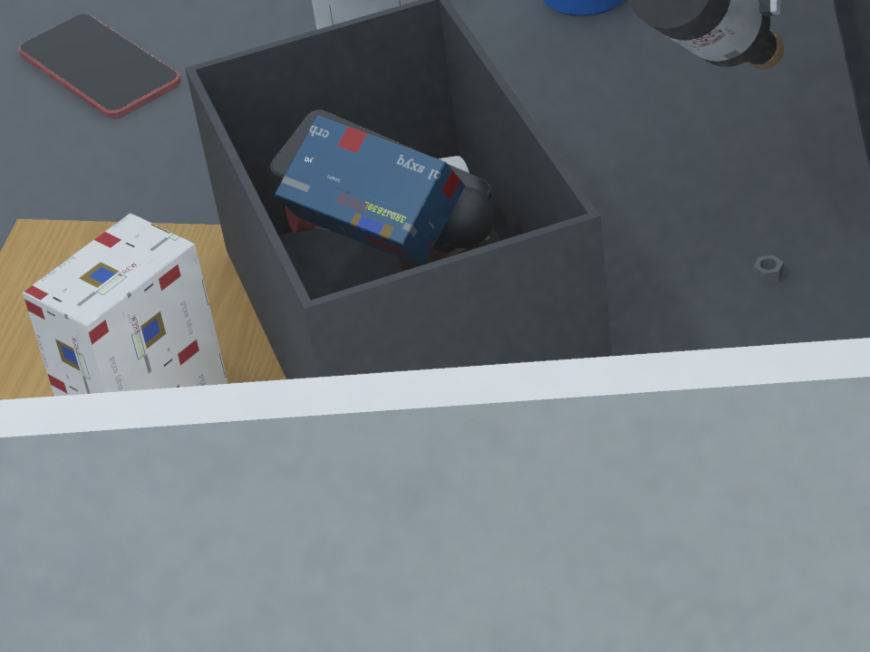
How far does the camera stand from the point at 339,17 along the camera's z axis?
1.807m

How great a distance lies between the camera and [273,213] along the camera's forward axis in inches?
66.36

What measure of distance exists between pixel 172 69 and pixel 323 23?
0.150 metres

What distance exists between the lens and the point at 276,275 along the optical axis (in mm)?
1447

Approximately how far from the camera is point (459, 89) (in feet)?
5.390

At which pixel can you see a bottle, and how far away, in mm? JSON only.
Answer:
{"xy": [716, 30], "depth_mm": 1475}

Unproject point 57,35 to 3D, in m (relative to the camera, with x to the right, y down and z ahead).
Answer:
(-0.335, -0.258, 1.949)

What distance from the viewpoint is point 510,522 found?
810 millimetres

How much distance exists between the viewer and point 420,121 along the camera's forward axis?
1.681 meters

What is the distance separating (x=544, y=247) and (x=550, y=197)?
9.0 centimetres

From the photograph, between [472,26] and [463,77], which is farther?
[472,26]

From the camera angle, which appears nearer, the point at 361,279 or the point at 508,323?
the point at 508,323

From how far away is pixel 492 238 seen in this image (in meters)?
1.667

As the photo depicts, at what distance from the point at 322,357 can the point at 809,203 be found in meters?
0.459

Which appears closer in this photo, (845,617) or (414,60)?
(845,617)

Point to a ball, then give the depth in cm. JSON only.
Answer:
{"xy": [468, 220], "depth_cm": 148.4}

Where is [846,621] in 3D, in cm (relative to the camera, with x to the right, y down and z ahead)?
(15.8, 11.3, 84.2)

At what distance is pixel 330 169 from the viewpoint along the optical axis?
1.482 m

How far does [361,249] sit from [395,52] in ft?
0.504
